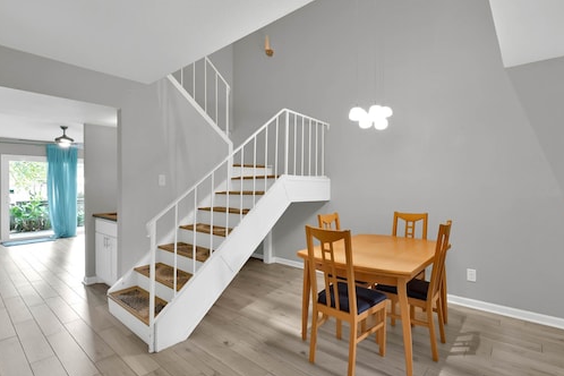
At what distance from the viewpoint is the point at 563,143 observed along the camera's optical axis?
8.42 feet

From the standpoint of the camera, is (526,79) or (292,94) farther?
(292,94)

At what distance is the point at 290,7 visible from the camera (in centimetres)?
194

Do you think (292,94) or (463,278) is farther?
(292,94)

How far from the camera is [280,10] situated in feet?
6.43

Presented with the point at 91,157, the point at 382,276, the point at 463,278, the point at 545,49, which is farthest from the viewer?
the point at 91,157

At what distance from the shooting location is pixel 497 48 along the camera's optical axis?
2.84 meters

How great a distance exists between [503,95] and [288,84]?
2.71 meters

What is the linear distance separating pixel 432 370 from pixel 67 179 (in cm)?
818

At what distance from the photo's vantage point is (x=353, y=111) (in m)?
2.69

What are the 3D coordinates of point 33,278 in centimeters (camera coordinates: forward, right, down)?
(402, -317, 115)

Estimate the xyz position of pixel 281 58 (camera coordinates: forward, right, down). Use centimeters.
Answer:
(469, -1, -196)

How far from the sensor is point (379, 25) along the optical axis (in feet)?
12.0

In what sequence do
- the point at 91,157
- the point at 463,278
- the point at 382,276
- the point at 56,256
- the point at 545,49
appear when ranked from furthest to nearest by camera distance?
the point at 56,256 > the point at 91,157 > the point at 463,278 > the point at 545,49 > the point at 382,276

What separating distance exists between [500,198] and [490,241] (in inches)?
16.3

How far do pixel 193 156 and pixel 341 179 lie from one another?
6.19 feet

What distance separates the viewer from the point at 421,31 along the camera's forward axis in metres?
3.31

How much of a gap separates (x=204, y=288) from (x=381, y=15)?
3534 mm

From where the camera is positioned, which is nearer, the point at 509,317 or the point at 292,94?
the point at 509,317

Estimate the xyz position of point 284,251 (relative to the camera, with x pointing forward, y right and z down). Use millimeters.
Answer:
(4650, 44, 953)

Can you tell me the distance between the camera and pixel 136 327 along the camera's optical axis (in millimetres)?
2478

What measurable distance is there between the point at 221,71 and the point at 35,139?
4.93 m

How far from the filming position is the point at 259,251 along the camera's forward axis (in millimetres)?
4955
